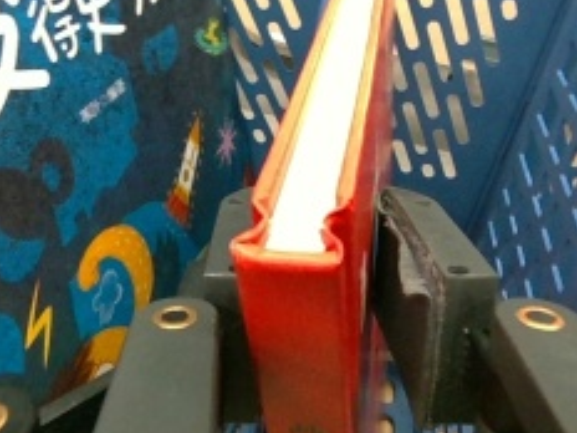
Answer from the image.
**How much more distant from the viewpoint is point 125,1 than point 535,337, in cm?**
Around 8.8 cm

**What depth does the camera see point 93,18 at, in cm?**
Around 14.1 cm

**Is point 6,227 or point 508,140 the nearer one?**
Point 6,227

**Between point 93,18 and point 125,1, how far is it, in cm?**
Around 1.7 cm

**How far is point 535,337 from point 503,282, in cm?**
Around 15.7 cm

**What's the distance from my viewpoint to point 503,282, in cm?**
Around 21.3 cm

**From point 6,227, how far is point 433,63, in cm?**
Around 17.4 cm

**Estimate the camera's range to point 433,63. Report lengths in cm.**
Around 22.3 cm

